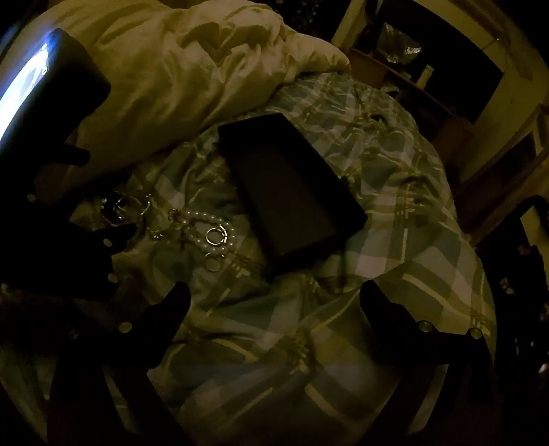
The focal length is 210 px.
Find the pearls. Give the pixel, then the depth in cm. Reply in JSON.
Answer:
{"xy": [209, 227], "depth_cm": 23.0}

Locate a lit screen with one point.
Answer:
(24, 86)

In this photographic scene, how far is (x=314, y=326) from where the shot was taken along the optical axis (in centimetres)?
12.2

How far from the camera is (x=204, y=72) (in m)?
0.245

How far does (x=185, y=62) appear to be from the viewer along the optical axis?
214mm

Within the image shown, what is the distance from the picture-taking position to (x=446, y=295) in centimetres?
10.0

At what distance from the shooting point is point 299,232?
0.234 meters

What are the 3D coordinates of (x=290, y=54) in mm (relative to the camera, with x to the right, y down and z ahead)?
(43, -445, 434)

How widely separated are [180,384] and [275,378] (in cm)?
8.6

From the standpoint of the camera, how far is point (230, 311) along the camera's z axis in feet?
0.590

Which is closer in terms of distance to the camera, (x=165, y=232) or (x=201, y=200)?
(x=165, y=232)

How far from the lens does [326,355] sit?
0.103 m

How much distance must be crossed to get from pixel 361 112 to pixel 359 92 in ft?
0.494

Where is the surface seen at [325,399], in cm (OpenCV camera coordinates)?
(2.8, 9.7, 8.2)

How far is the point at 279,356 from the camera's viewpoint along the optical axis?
0.412ft

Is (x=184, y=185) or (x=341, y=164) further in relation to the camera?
(x=341, y=164)

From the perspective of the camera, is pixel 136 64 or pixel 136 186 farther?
pixel 136 186

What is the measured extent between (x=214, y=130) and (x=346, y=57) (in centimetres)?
73.5

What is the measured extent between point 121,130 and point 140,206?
9.9 centimetres
